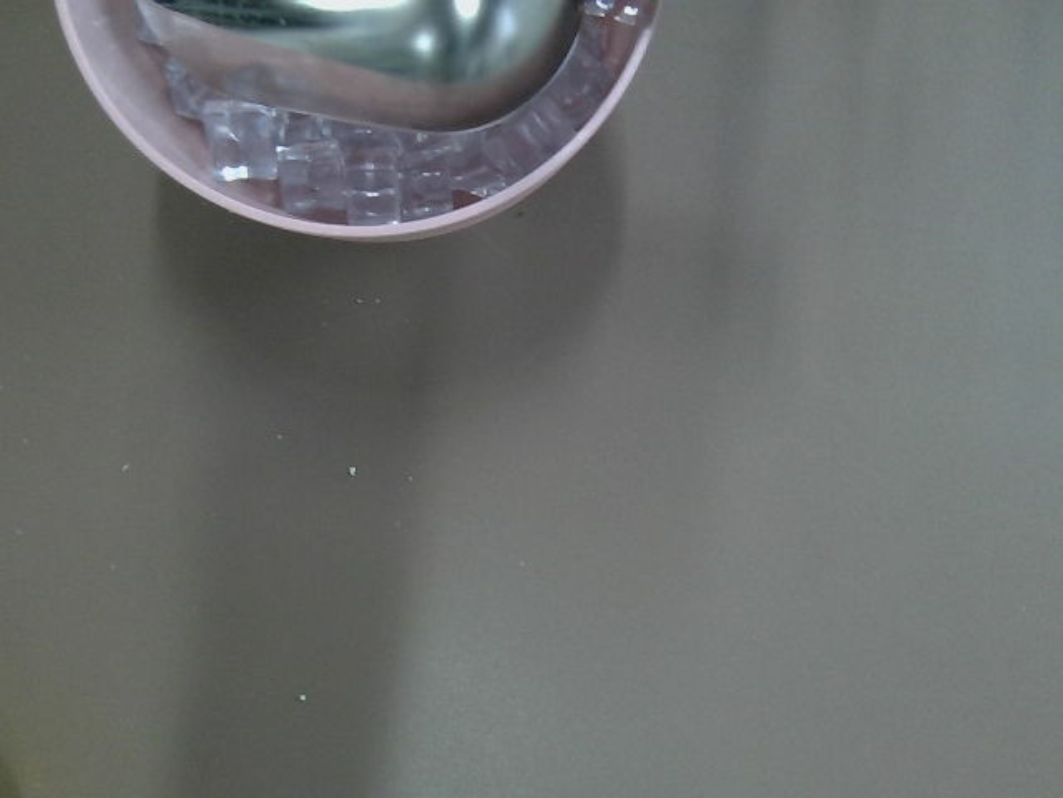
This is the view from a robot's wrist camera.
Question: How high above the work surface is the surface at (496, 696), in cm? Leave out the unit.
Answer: 0.0

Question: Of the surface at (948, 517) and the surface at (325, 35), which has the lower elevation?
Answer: surface at (948, 517)

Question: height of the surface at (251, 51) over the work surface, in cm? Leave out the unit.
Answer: 8.0

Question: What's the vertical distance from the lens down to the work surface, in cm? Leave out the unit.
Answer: 33.1

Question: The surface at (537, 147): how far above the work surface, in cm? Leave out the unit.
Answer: 7.2

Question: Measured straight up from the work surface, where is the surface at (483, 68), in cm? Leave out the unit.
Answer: 9.6

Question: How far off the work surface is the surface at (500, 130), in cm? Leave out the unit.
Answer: 7.0

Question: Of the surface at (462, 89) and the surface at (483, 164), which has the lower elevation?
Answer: surface at (483, 164)

